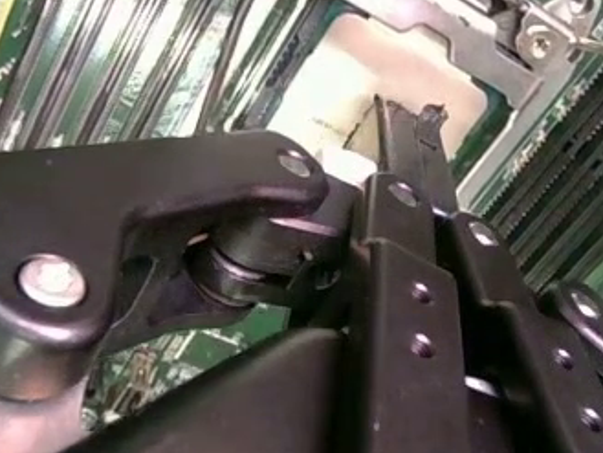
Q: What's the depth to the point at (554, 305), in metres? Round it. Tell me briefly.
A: The distance between the lens and the point at (554, 305) is 0.11 metres.
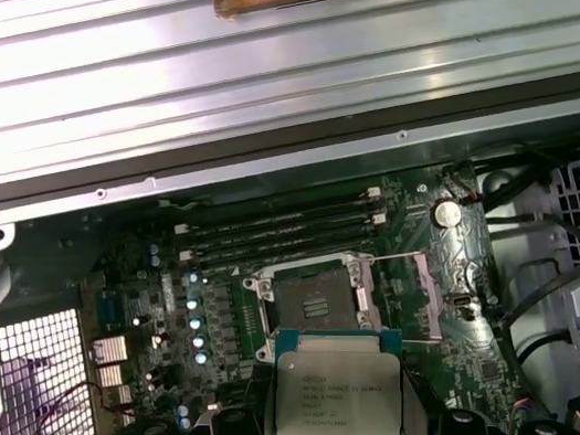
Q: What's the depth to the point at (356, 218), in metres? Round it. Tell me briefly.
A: The distance between the lens and the point at (356, 218) is 0.34 metres.
